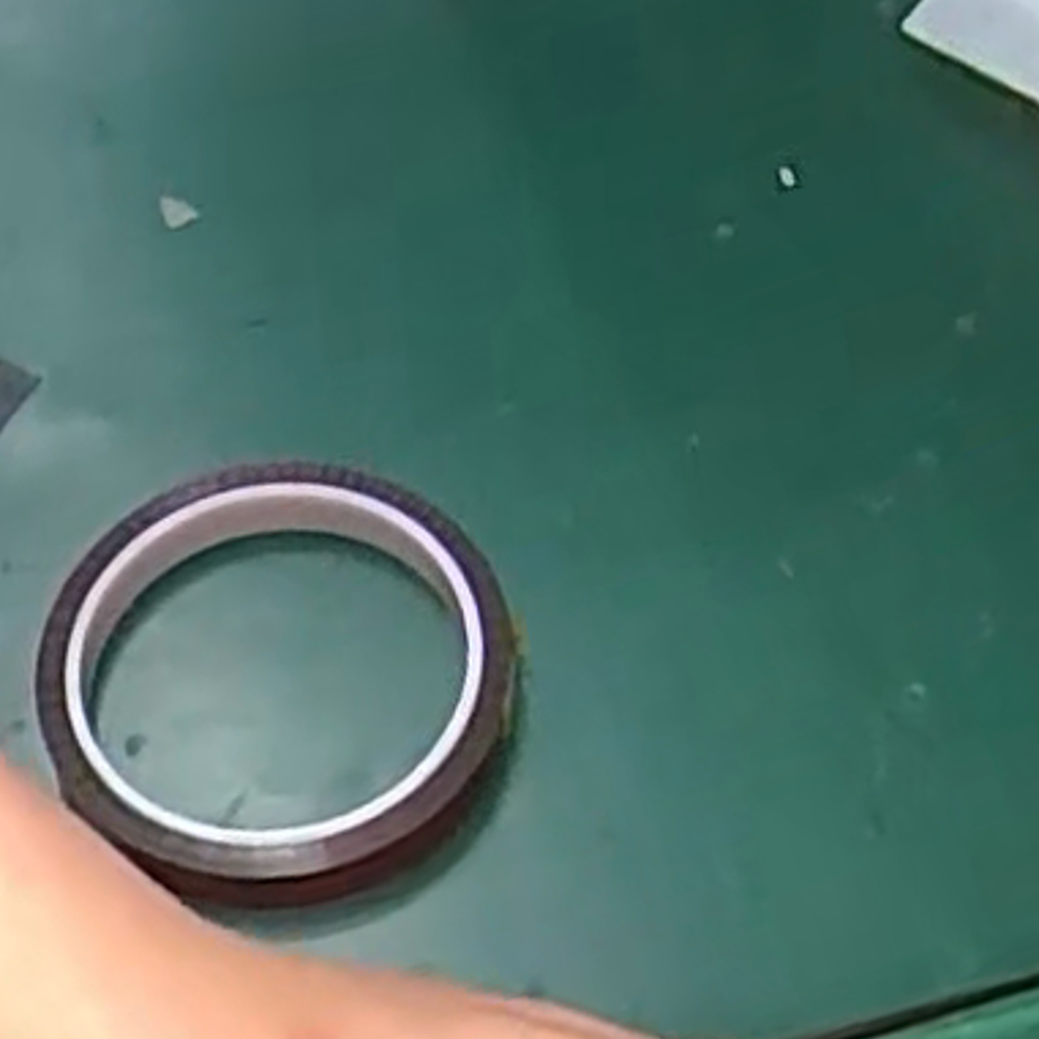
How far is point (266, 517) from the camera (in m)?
0.33
